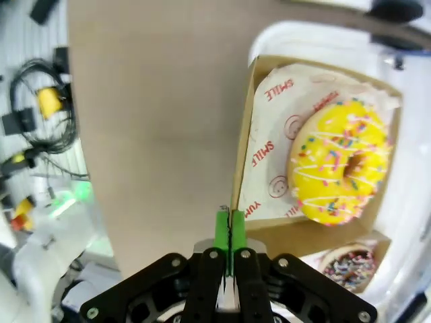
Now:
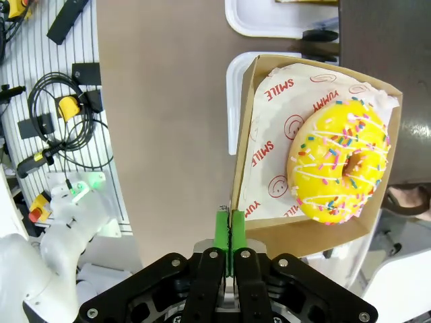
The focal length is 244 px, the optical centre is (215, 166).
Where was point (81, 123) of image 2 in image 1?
[65, 121]
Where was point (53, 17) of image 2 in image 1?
out of view
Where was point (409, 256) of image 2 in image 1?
out of view
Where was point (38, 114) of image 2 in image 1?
[19, 108]
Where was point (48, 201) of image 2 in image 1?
[33, 208]
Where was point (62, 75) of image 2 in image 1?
[43, 62]
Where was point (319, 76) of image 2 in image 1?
moved
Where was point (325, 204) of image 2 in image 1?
moved
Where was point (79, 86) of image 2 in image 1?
[61, 76]
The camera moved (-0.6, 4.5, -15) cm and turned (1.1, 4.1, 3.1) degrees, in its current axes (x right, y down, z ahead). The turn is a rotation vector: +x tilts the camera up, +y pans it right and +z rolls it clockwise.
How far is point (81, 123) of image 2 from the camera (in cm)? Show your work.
Match in image 1: (65, 121)
Lens distortion: too large to triangulate
Depth ≈ 59.1 cm
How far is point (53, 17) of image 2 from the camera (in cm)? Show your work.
Match in image 1: out of view, so can't triangulate
Depth ≈ 47.6 cm
